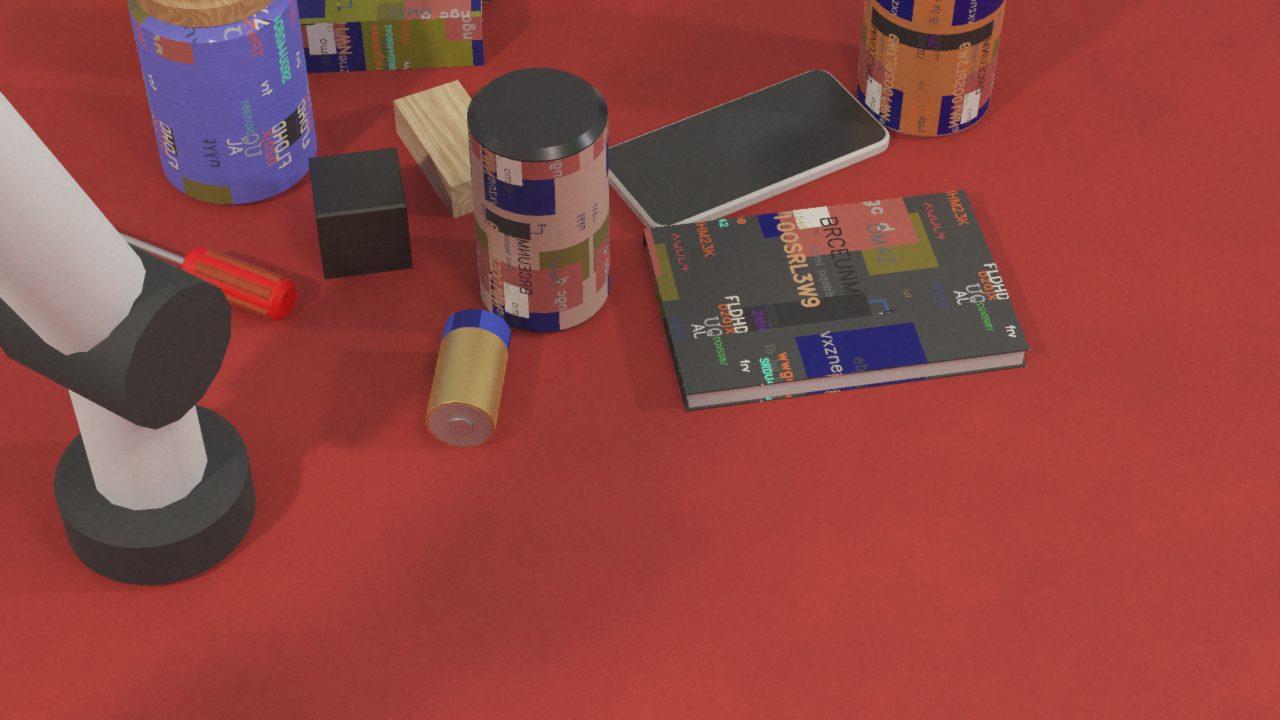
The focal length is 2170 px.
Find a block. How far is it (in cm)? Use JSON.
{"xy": [360, 213], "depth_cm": 107.9}
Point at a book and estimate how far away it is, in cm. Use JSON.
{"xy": [831, 300], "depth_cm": 108.1}
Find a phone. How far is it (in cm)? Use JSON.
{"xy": [744, 151], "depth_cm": 116.4}
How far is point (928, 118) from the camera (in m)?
1.169
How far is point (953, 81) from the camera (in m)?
1.152
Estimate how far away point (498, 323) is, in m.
1.048
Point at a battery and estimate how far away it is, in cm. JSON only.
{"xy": [468, 378], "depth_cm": 101.8}
